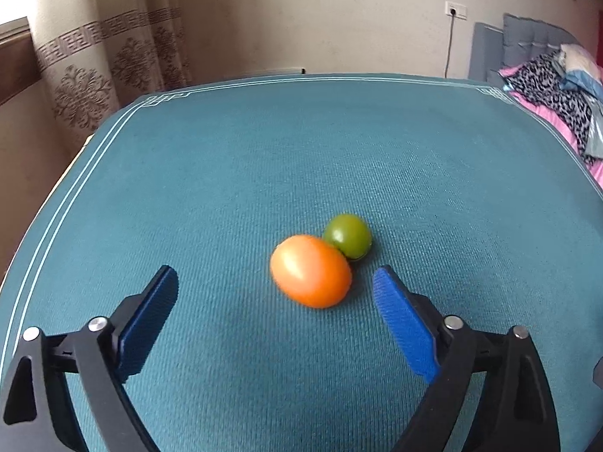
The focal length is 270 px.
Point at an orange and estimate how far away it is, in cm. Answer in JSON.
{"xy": [306, 267], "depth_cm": 12.2}
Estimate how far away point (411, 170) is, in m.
0.220
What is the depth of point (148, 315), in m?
0.077
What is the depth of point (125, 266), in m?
0.159
